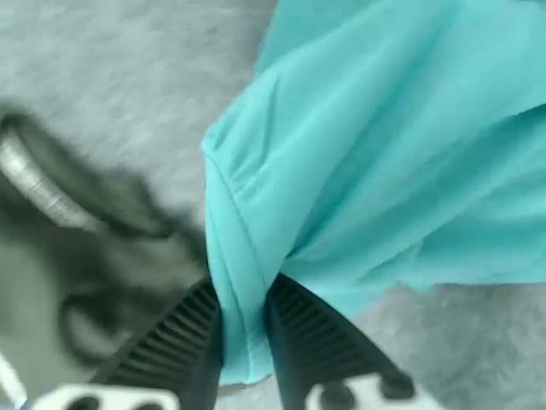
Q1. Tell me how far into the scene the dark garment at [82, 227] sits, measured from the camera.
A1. Approximately 0.21 meters.

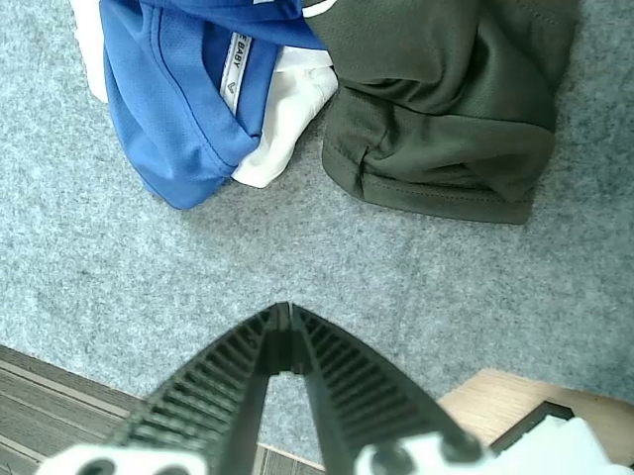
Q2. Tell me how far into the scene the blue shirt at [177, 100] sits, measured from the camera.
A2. Approximately 0.22 meters.

